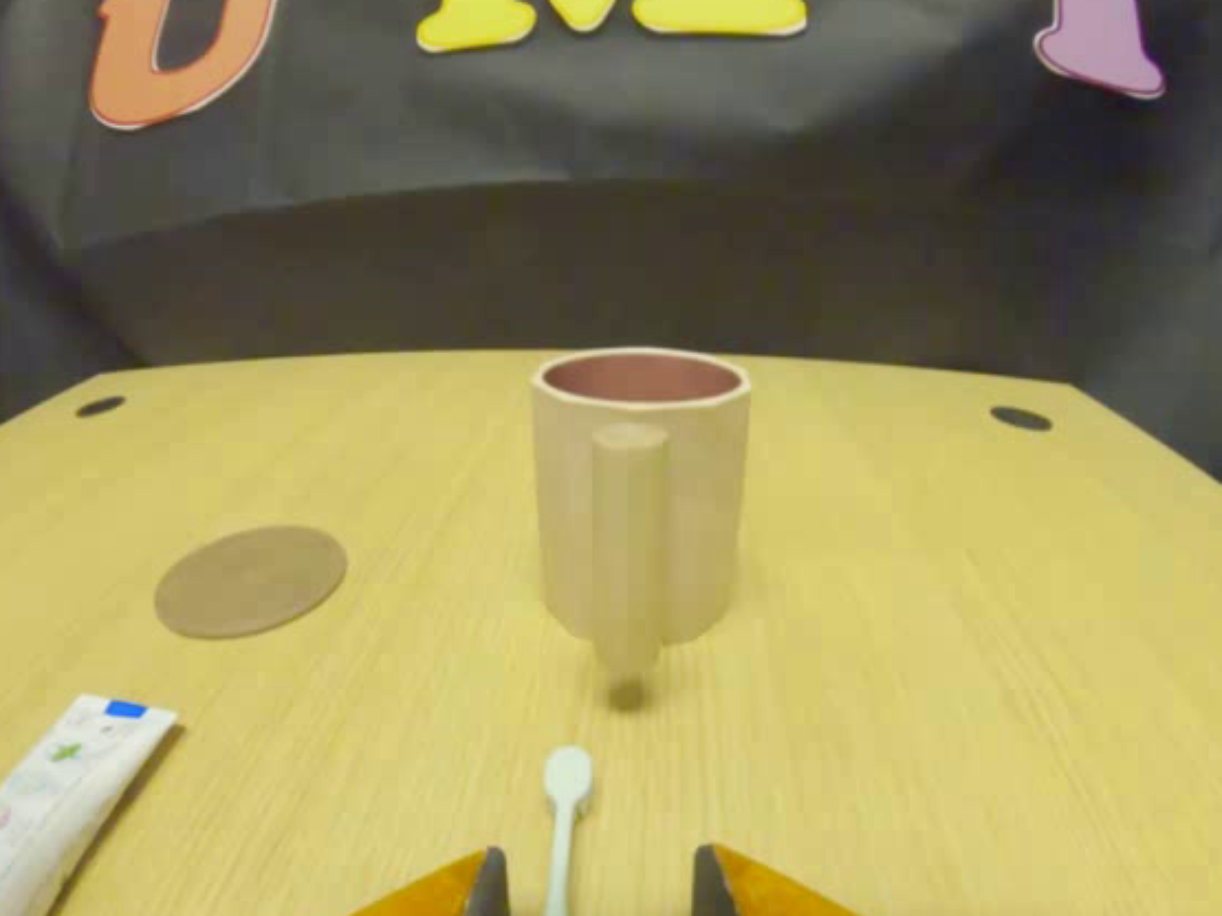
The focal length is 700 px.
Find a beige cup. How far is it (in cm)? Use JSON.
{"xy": [655, 544], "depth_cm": 20.7}
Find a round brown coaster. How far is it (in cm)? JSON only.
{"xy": [263, 571], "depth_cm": 30.4}
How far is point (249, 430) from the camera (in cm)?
48.1
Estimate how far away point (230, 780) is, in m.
0.20
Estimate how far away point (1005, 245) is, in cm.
53.7
